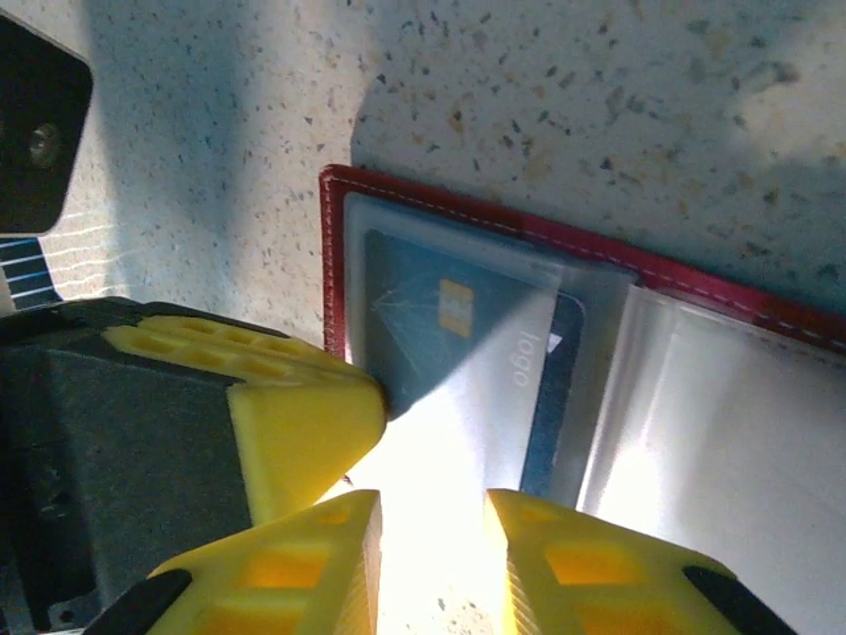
How far is the red cover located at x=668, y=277 from my fingertips?
A. 5.7 cm
B. 2.9 cm
=> A
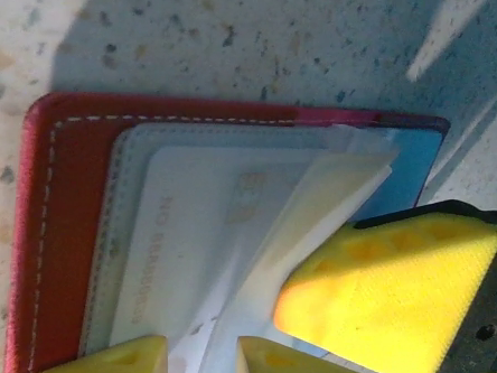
How far is the red card holder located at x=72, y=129 from my fingertips?
A. 8.1 cm
B. 5.7 cm
=> B
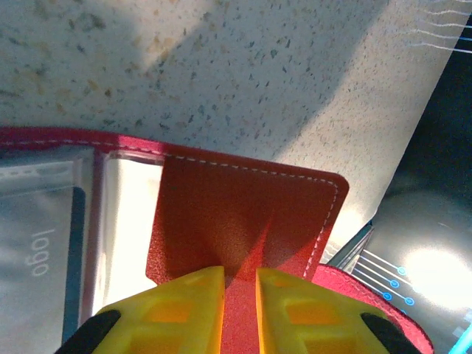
How far is the red card holder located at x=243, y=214 from my fingertips?
A. 0.3 cm
B. 2.5 cm
C. 0.5 cm
D. 1.2 cm
=> B
